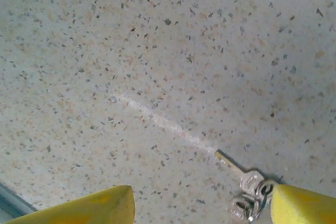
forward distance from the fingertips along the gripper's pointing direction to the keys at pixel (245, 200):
1.7 in
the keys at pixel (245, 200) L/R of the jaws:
right
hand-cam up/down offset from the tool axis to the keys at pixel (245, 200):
1.9 in down
